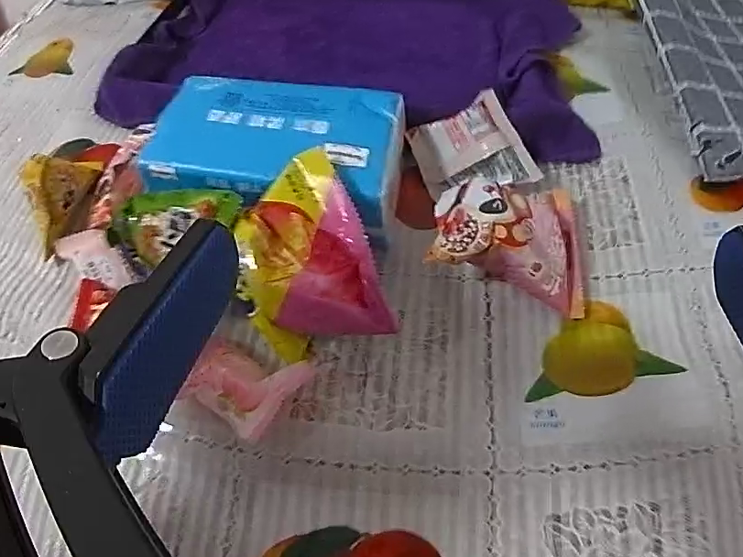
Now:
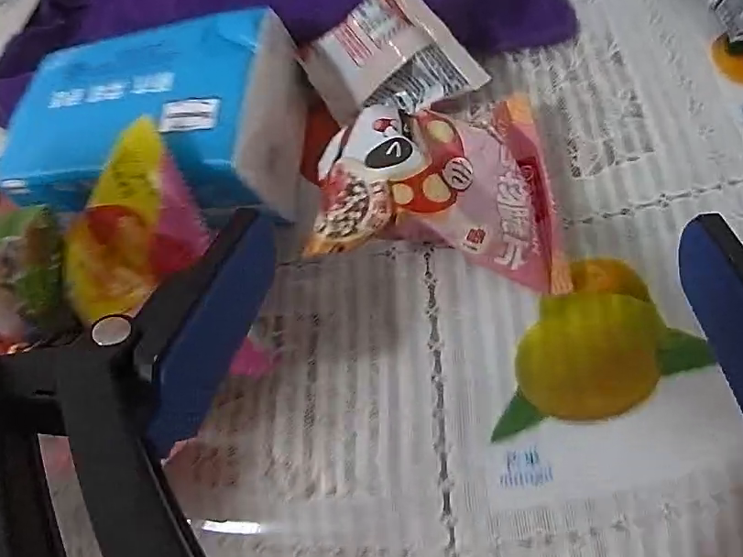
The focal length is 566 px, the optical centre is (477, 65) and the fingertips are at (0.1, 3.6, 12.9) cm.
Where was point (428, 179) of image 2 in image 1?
[515, 226]
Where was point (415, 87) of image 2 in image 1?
[491, 172]
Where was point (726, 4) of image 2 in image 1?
[704, 155]
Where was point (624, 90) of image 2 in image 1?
[627, 200]
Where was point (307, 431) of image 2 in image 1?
[392, 385]
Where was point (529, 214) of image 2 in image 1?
[563, 264]
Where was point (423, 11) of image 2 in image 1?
[506, 123]
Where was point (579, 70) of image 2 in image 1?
[598, 183]
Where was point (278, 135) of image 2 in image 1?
[394, 184]
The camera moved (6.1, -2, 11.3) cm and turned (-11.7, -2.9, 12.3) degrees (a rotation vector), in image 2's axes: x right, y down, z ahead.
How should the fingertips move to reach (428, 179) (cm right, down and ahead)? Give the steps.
Same point in image 1: (515, 226)
Lens distortion: small
Without the rotation = (515, 226) rotated by (11.7, 2.9, -12.3) degrees = (562, 93)
Disparity in x = 562 - 428 = 134 px
Pixels from centre = 562 - 477 = 85 px
Depth = (focal length · move right - pixels from centre · move ahead) / disparity = (566 · 6.1 - 85 · 11.3) / 134 = (3452.6 - 960.5) / 134 = 2492.1 / 134 = 18.6 cm
Right of the camera = (x - centre x) · depth / focal length = (428 - 477) · 18.6 / 566 = -1.6 cm
Down from the camera = (y - centre y) · depth / focal length = (179 - 65) · 18.6 / 566 = 3.7 cm
Offset = (right, down, depth) - fingertips = (-1.6, 3.7, 18.6) - (0.1, 3.6, 12.9) = (-1.7, 0.1, 5.7) cm
Between the fingers? no
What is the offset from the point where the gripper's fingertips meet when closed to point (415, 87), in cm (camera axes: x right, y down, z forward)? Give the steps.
Same point in image 1: (491, 172)
Lens distortion: small
Without the rotation = (491, 172) rotated by (11.7, 2.9, -12.3) degrees = (529, 48)
Disparity in x = 529 - 415 = 114 px
Pixels from centre = 529 - 477 = 52 px
Depth = (focal length · move right - pixels from centre · move ahead) / disparity = (566 · 6.1 - 52 · 11.3) / 114 = (3452.6 - 587.6) / 114 = 2865 / 114 = 25.1 cm
Right of the camera = (x - centre x) · depth / focal length = (415 - 477) · 25.1 / 566 = -2.7 cm
Down from the camera = (y - centre y) · depth / focal length = (87 - 65) · 25.1 / 566 = 1.0 cm
Offset = (right, down, depth) - fingertips = (-2.7, 1.0, 25.1) - (0.1, 3.6, 12.9) = (-2.8, -2.6, 12.2) cm
Between the fingers? no
